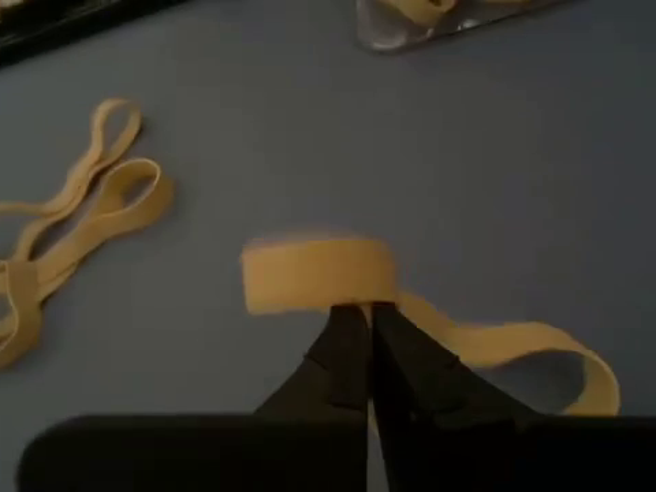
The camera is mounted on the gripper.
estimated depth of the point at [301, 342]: 20.3 cm
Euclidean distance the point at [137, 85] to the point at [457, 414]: 37.8 cm
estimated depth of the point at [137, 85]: 35.9 cm
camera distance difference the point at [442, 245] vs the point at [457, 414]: 14.6 cm
